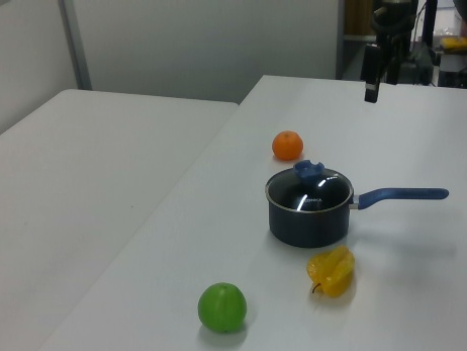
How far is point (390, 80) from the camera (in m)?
1.13
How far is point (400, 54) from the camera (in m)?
1.07
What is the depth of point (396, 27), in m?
0.99
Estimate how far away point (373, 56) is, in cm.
100.2
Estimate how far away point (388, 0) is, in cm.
98.0
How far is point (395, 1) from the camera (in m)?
0.98
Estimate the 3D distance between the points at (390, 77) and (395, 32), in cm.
13.2
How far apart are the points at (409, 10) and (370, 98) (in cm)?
15.1
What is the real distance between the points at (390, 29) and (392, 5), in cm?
5.2
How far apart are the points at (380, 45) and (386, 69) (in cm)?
4.2
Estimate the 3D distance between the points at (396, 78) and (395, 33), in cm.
12.9
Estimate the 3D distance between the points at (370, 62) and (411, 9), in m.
0.10
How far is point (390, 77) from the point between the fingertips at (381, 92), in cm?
4.5
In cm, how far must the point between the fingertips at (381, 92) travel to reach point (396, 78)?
4.6
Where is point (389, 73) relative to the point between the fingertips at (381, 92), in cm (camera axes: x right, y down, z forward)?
1.9, -3.9, 1.9
